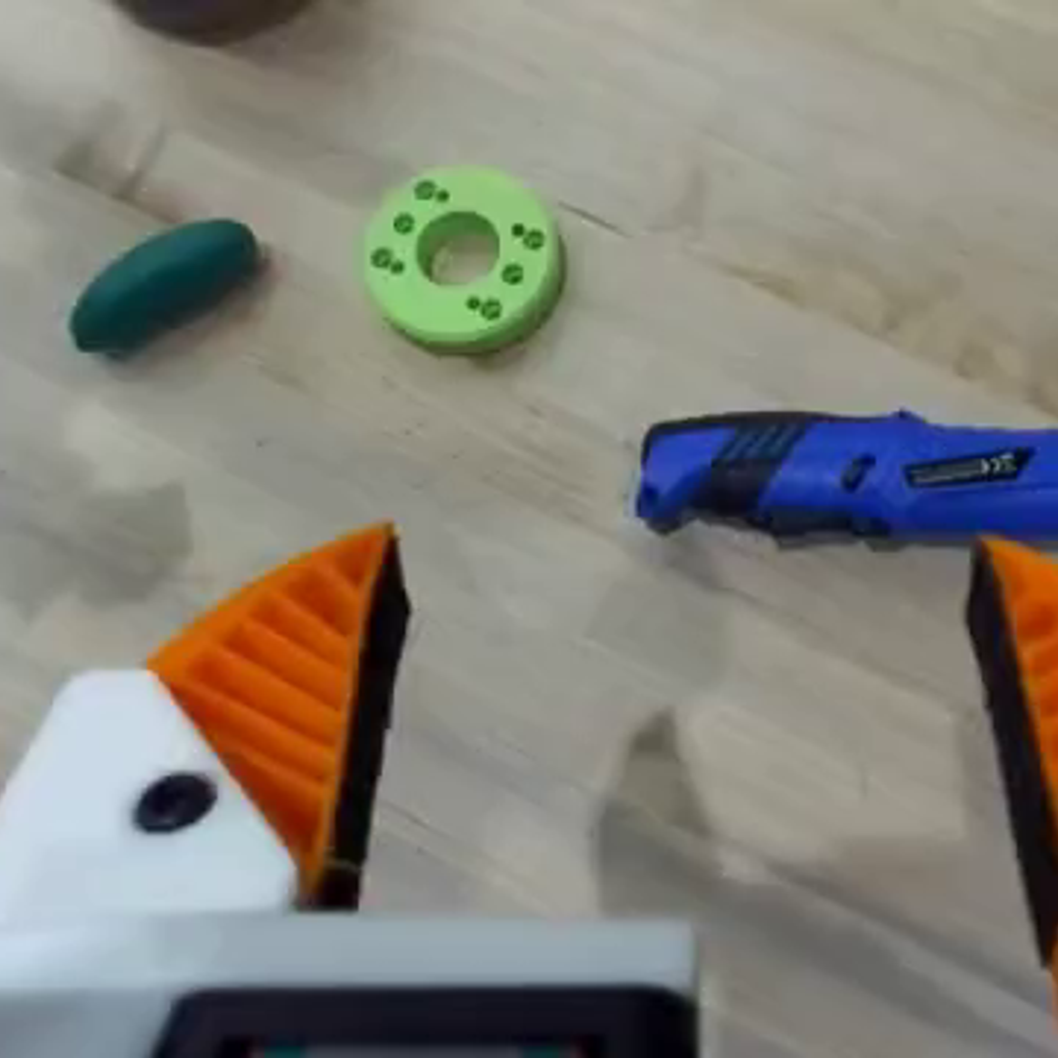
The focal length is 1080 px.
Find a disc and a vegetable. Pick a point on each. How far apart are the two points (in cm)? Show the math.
Disc: at (468, 263), depth ≈ 49.9 cm
Vegetable: at (166, 286), depth ≈ 47.7 cm
Difference across the image ≈ 13.1 cm
Depth difference = 49.9 - 47.7 = 2.2 cm
Total distance = √(difference across the image² + depth difference²) = √(13.1² + 2.2²) = 13.3 cm
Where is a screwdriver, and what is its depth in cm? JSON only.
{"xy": [903, 480], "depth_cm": 42.2}
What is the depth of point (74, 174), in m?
0.526
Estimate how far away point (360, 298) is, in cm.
50.1
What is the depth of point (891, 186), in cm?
50.3
